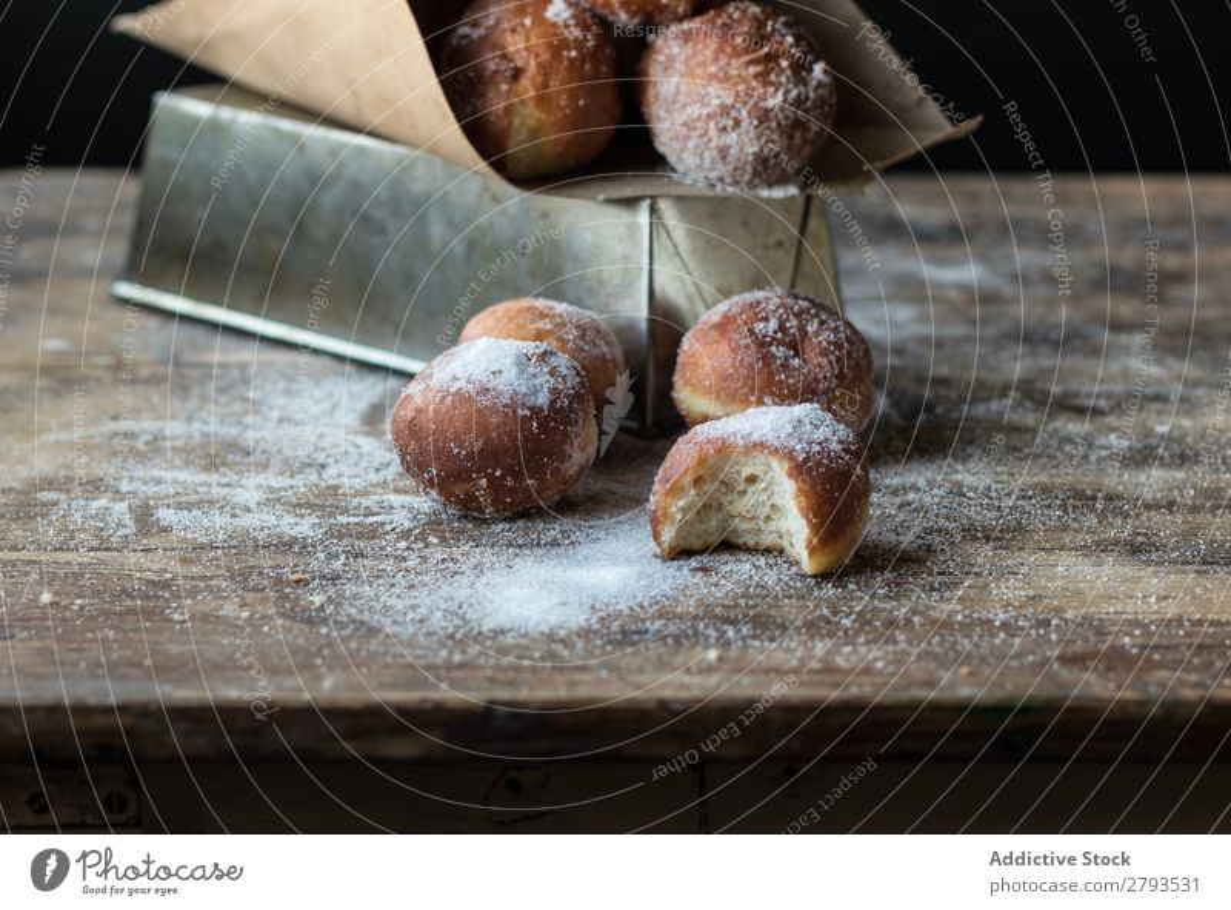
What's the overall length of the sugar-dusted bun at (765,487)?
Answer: 2.4 inches
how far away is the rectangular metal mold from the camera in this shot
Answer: 30.6 inches
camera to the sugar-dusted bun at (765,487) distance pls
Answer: 24.5 inches
